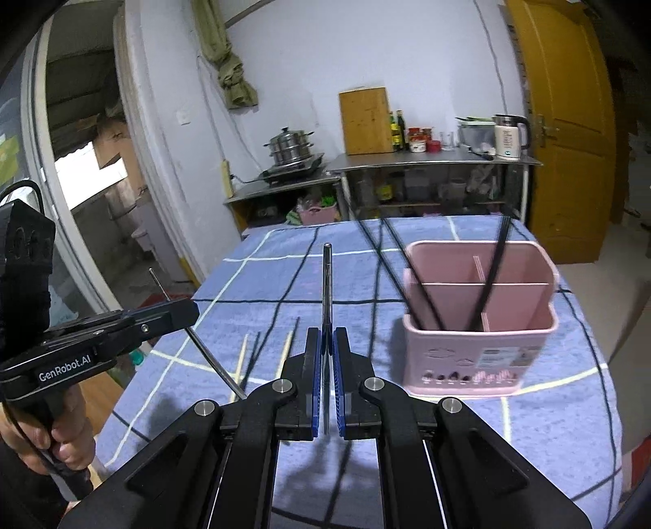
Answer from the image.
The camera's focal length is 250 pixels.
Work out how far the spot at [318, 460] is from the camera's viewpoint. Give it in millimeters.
Roughly 205 millimeters.
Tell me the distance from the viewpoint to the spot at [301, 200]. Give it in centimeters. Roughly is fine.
Looks like 140 centimeters.
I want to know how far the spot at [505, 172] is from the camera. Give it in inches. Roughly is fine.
It's 47 inches away.
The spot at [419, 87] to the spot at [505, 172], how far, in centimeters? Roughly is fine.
I get 77 centimeters.
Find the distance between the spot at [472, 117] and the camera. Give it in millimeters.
I'd estimate 1033 millimeters.
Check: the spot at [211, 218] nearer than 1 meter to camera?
no
